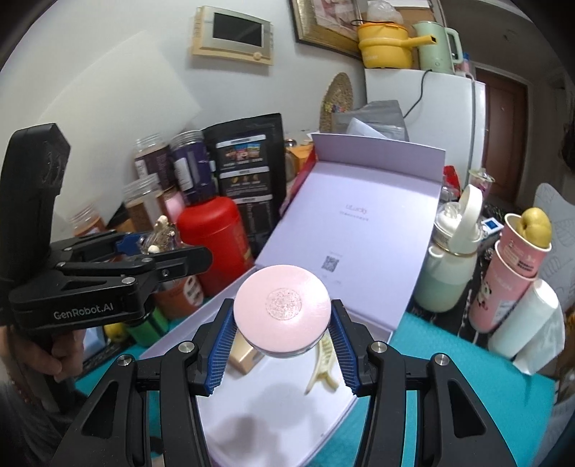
### What is the depth value of point (449, 247) (inches)?
8.6 inches

### How far from the camera would you say point (429, 150) is (inches)?
9.2 inches

### From the camera, how far is point (344, 393) (inches)?
8.2 inches

